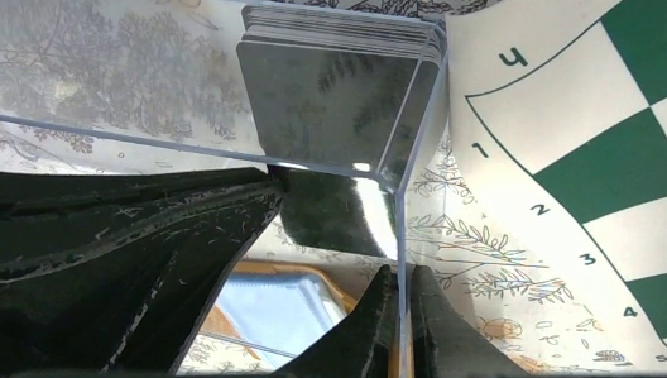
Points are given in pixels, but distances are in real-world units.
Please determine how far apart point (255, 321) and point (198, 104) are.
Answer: 14.4 centimeters
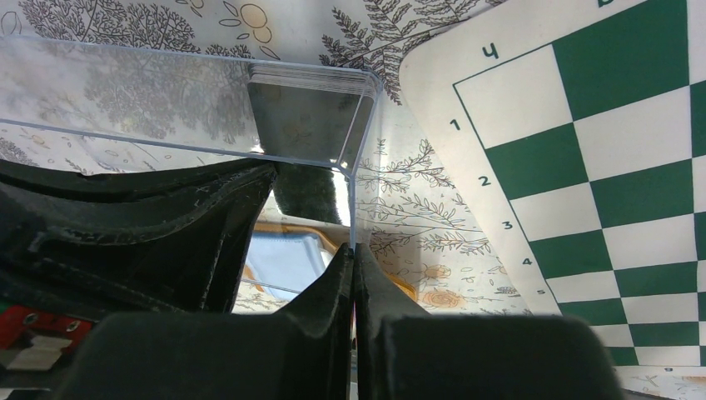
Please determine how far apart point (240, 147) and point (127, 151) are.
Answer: 8.5 centimeters
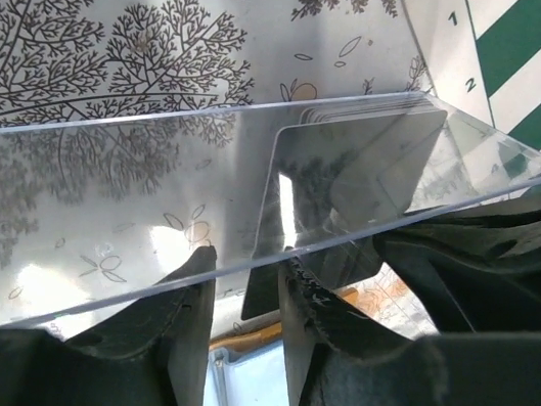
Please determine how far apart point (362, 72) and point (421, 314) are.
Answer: 22.5 centimeters
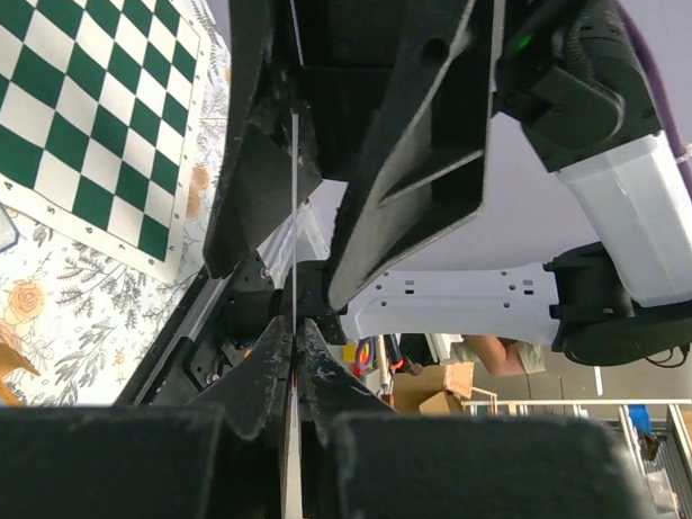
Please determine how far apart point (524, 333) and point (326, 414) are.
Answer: 40.5 centimeters
